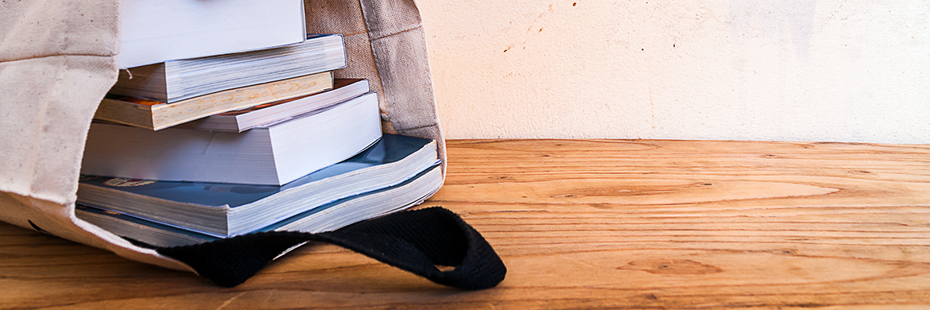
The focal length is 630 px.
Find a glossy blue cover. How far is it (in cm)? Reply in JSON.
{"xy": [256, 193], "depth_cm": 46.3}
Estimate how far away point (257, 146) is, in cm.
48.1
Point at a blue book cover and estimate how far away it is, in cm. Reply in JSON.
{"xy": [330, 222], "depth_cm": 49.5}
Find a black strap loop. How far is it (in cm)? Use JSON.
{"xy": [367, 240], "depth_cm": 40.6}
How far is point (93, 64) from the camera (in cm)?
38.5
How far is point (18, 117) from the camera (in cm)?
40.7
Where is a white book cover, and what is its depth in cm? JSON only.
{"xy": [234, 148], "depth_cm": 48.2}
